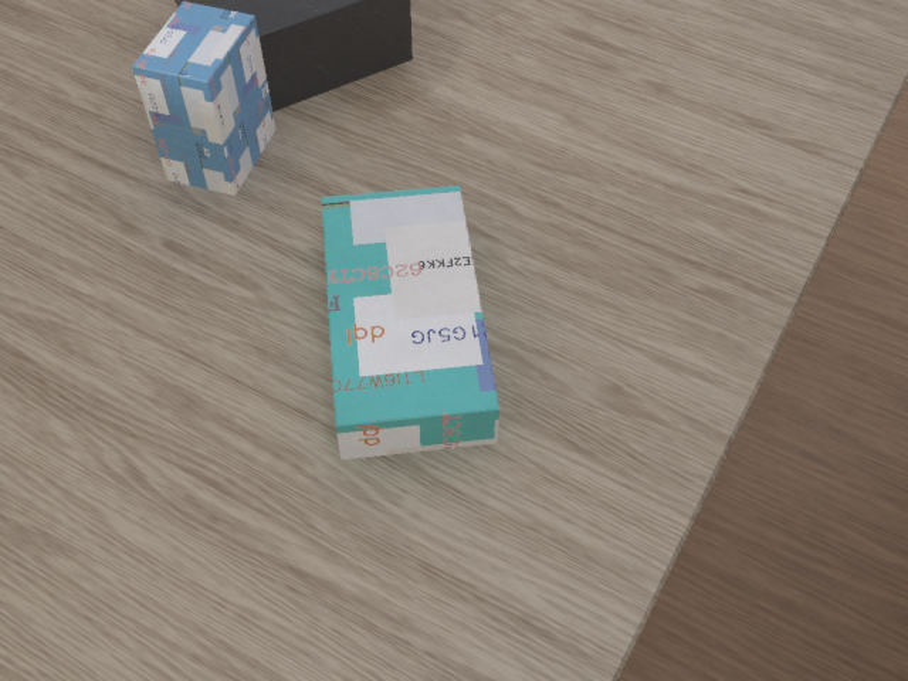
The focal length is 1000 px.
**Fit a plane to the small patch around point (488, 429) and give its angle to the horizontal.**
around 90 deg

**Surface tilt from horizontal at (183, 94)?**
around 90 deg

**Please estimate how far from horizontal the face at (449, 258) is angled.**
around 0 deg

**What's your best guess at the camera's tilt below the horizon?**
around 53 deg

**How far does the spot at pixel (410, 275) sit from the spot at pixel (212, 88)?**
around 151 mm

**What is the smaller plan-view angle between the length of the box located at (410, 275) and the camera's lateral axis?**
around 83 deg

